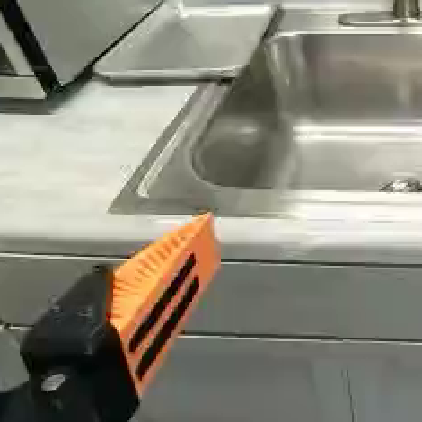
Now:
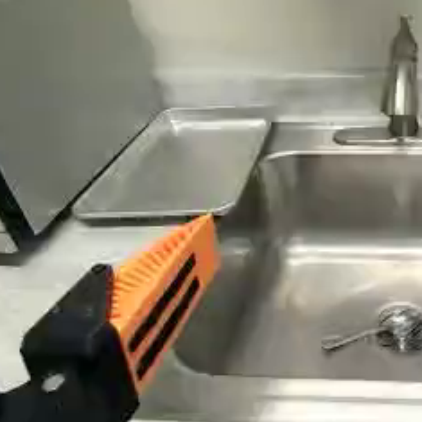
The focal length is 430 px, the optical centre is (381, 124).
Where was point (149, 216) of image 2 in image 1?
[166, 77]
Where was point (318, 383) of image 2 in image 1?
[327, 193]
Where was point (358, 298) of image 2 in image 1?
[361, 171]
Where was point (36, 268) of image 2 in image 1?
[64, 116]
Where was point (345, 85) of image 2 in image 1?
out of view
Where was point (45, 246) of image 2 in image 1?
[71, 101]
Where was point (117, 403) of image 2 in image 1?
on the gripper
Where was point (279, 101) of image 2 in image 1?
out of view
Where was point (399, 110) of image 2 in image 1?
out of view
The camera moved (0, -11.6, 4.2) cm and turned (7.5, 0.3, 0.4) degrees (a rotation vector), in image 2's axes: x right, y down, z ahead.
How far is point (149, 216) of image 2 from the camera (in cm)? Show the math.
In image 1: (166, 77)
Lens distortion: small
Corrected for the turn = (166, 77) rotated by (-7.5, -0.3, -0.4) degrees = (164, 135)
Shift in y = 135 - 216 = -81 px
Pixels from centre = 135 - 124 = 11 px
Depth = (focal length · move down - pixels from centre · move ahead) / shift = (430 · (-11.6) - 11 · 4.2) / (-81) = (-4988 - 46.2) / (-81) = -5034.2 / (-81) = 62.2 cm
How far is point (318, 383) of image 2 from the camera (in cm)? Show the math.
In image 1: (327, 193)
Lens distortion: small
Corrected for the turn = (327, 193) rotated by (-7.5, -0.3, -0.4) degrees = (324, 253)
Shift in y = 253 - 383 = -130 px
Pixels from centre = 253 - 124 = 129 px
Depth = (focal length · move down - pixels from centre · move ahead) / shift = (430 · (-11.6) - 129 · 4.2) / (-130) = (-4988 - 541.8) / (-130) = -5529.8 / (-130) = 42.5 cm
